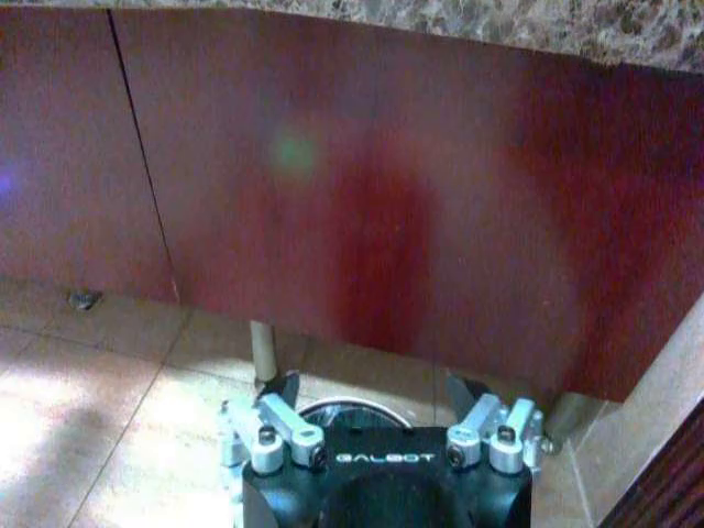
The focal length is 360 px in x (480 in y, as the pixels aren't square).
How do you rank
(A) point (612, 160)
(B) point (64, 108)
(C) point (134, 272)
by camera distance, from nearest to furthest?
(A) point (612, 160), (B) point (64, 108), (C) point (134, 272)

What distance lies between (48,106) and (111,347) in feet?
1.606

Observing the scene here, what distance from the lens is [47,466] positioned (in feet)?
2.192

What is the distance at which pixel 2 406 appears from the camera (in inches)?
28.70

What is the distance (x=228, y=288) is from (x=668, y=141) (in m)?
0.602

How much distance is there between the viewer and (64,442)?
2.284 feet

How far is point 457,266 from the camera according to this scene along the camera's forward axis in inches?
19.83

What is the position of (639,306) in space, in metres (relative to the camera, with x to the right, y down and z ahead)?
(0.391, 0.036, 0.486)

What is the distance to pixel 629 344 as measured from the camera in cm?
51.8

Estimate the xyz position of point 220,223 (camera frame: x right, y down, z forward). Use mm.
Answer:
(-200, -53, 530)

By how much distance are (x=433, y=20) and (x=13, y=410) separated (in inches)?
37.45

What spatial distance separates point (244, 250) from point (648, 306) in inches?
22.68

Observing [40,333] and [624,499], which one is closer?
[624,499]

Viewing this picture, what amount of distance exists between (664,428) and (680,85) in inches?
14.04

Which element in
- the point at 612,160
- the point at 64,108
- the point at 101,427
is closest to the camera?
the point at 612,160

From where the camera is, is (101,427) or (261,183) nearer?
(261,183)

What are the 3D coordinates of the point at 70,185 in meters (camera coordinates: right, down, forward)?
(-0.430, -0.097, 0.536)

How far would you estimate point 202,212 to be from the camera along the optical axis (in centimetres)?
52.4

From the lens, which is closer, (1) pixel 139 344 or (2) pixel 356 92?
(2) pixel 356 92

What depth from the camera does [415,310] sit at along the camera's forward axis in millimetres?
553

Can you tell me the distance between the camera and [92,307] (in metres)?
0.903

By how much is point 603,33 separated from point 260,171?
0.388 meters

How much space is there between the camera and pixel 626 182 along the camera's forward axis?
414 millimetres
